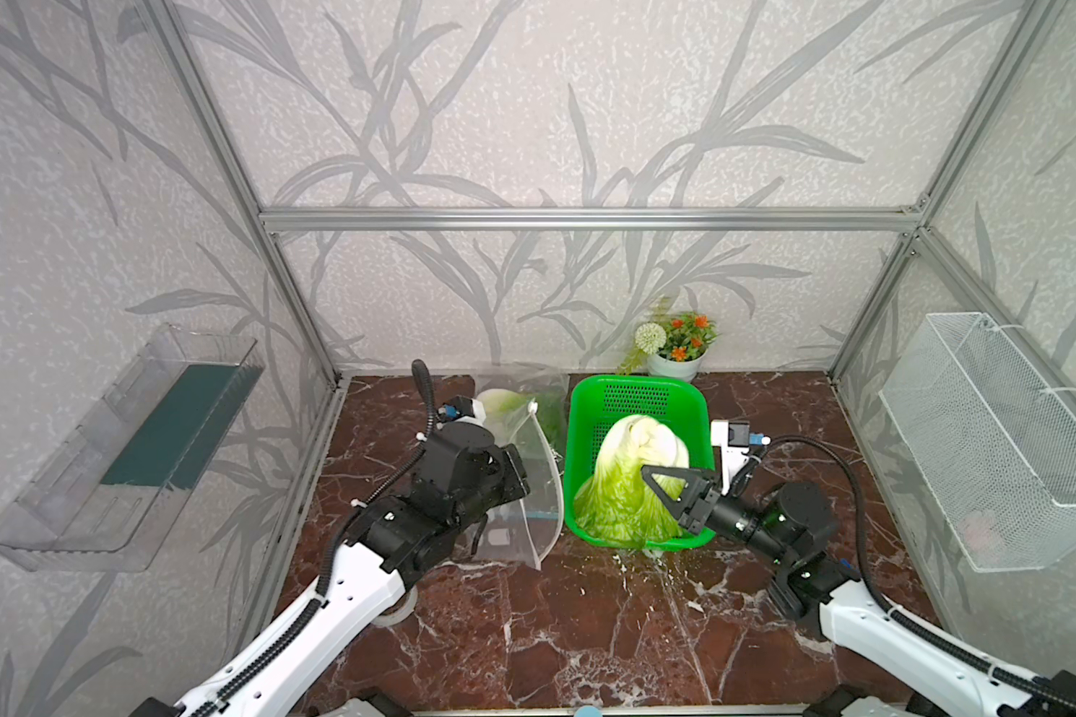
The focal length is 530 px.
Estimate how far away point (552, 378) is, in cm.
111.6
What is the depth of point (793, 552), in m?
0.599
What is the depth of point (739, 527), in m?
0.649
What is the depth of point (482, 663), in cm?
83.2
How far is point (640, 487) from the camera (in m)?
0.696
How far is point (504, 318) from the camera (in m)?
1.162
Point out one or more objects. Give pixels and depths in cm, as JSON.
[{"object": "potted flower plant", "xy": [674, 348], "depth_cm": 110.2}]
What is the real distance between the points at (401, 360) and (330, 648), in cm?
88.2
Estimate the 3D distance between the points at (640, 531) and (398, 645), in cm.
45.3
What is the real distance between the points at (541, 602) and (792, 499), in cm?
47.6
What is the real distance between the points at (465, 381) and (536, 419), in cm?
50.3
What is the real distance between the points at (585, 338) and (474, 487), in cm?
70.5
